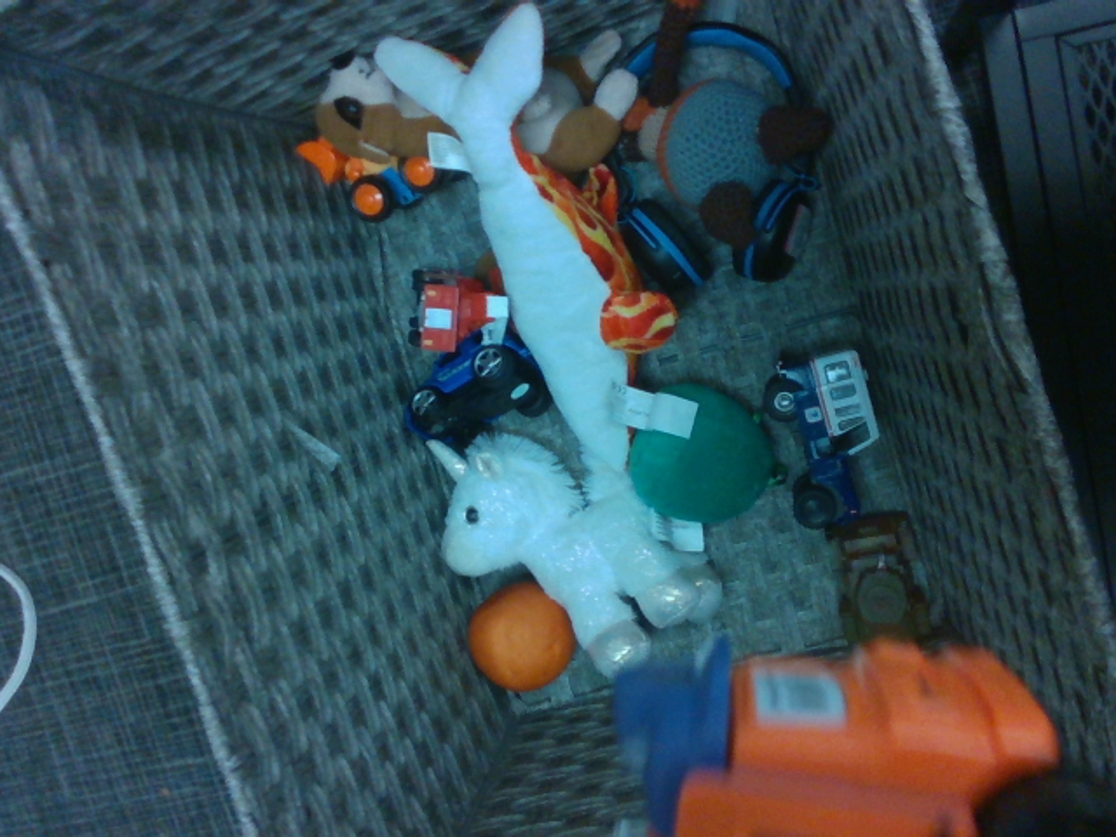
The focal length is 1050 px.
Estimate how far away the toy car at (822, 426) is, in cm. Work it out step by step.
Physical size ≈ 6.3 cm
Edge pixels: (808, 360), (843, 522)
Apparent size = √((843 - 808)² + (522 - 360)²) = 166 px
Depth = focal length × physical size / apparent size = 1050 × 6.3 / 166 = 39.8 cm
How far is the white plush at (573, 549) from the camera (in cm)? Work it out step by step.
Physical size ≈ 11.4 cm
Edge pixels: (434, 453), (679, 622)
Apparent size = √((679 - 434)² + (622 - 453)²) = 298 px
Depth = focal length × physical size / apparent size = 1050 × 11.4 / 298 = 40.2 cm
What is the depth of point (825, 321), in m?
0.386
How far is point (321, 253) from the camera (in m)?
0.383
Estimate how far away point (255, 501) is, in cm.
31.5
